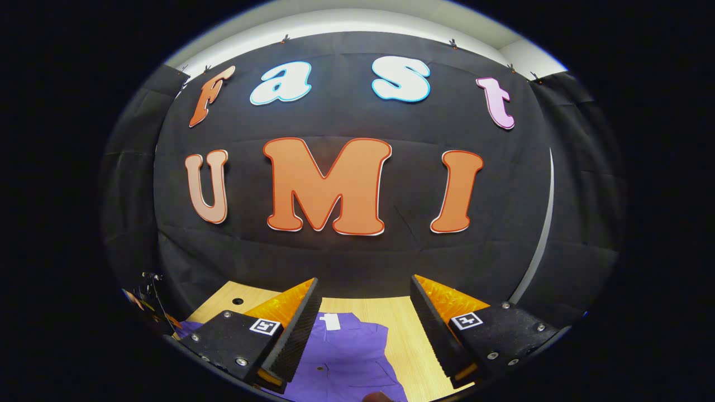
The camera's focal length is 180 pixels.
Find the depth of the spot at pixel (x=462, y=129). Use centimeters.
About 44.4 cm.
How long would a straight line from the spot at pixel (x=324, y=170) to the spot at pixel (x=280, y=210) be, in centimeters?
Estimated: 18.6 cm.
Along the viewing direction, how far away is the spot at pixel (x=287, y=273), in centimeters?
58.6 cm or so.
